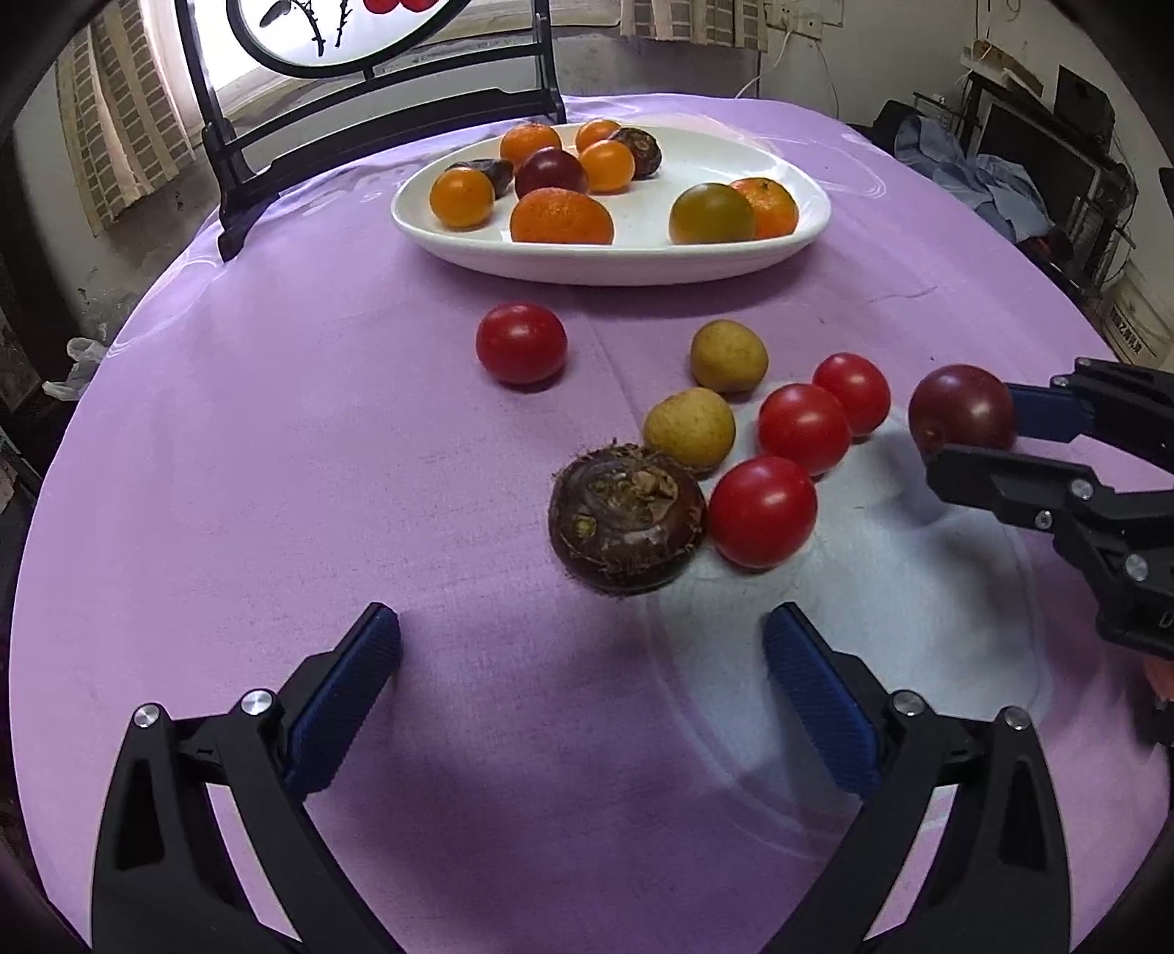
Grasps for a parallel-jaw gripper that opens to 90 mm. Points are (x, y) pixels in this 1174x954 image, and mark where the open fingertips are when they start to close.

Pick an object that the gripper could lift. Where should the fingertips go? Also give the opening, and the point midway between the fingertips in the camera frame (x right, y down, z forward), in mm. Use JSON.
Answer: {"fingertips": [[524, 521], [821, 519]], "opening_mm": 87, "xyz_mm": [28, 10, 122]}

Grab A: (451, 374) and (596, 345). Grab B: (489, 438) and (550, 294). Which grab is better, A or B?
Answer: A

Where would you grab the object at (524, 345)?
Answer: [[429, 368], [621, 348]]

